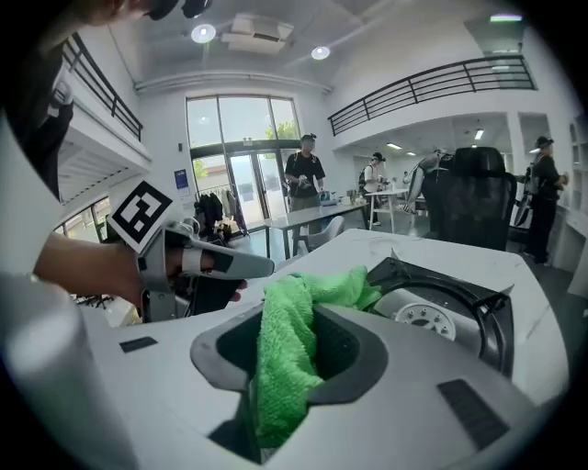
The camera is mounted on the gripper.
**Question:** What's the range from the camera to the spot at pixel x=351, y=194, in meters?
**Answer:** 5.379 meters.

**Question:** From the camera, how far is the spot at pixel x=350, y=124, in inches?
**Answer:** 147.9 inches.

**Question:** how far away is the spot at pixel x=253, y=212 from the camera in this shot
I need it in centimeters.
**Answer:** 410.9 centimeters.

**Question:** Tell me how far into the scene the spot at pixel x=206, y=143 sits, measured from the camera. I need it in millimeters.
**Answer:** 3077 millimeters.

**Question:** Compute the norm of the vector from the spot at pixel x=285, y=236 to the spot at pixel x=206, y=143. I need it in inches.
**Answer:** 156.1 inches.

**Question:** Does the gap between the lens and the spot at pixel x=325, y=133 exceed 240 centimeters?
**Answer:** Yes.

